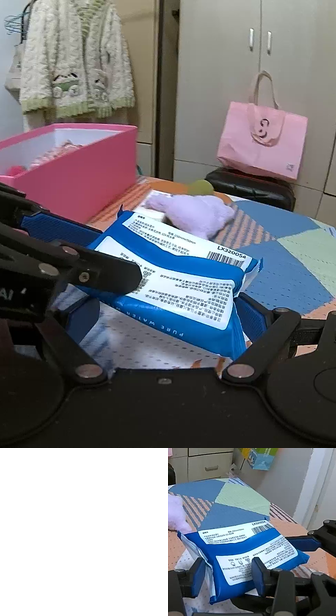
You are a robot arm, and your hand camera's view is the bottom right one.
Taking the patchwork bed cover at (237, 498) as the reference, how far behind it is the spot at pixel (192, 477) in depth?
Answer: 73.5 centimetres
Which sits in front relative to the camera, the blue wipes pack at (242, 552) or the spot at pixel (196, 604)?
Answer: the blue wipes pack at (242, 552)
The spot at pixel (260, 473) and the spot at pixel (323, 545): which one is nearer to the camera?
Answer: the spot at pixel (323, 545)
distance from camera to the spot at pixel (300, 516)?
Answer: 97.8 centimetres
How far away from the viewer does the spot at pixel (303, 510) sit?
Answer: 96.1 centimetres
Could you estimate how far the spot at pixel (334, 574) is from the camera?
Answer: 31.2 centimetres
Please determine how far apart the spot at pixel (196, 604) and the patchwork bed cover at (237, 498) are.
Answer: 28.1 centimetres
